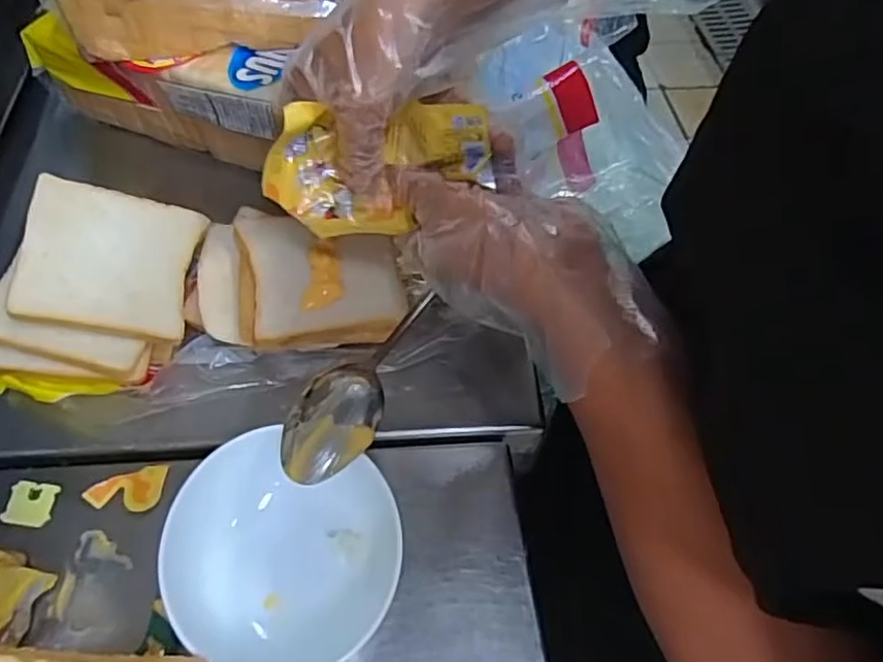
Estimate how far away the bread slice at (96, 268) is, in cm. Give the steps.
Edge pixels: (21, 243), (185, 281)
Actual size ≈ 9.7 cm
Size in pixels = √((185 − 21)² + (281 − 243)²) = 168 px
Focal length ≈ 650 px
Depth = focal length × actual size / size in pixels = 650 × 9.7 / 168 = 37.5 cm
